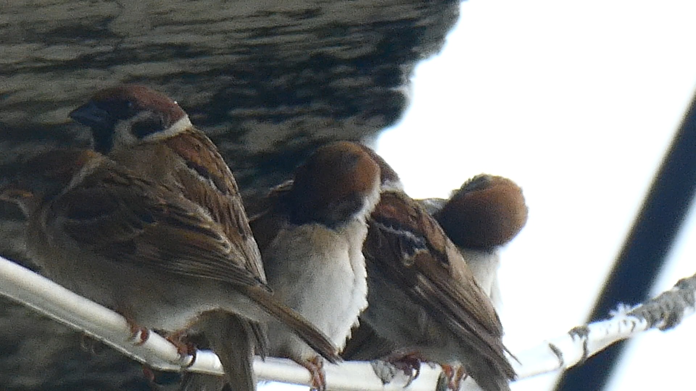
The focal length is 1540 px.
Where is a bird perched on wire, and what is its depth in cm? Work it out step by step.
Position in the image: (187, 170)
Endpoints: (124, 85), (264, 352)
Span in the image = sqrt((264 - 124)^2 + (352 - 85)^2) = 301 px
Real span: about 9.4 cm
Depth = focal length * real span / span in the image = 1540 * 9.4 / 301 = 48.1 cm
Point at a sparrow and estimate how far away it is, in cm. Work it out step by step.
Position in the image: (319, 248)
Endpoints: (313, 387), (334, 143)
Span in the image = sqrt((334 - 313)^2 + (387 - 143)^2) = 245 px
Real span: about 7.7 cm
Depth = focal length * real span / span in the image = 1540 * 7.7 / 245 = 48.4 cm
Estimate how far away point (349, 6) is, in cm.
63.7
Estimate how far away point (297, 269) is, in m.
0.475
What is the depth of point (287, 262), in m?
0.477
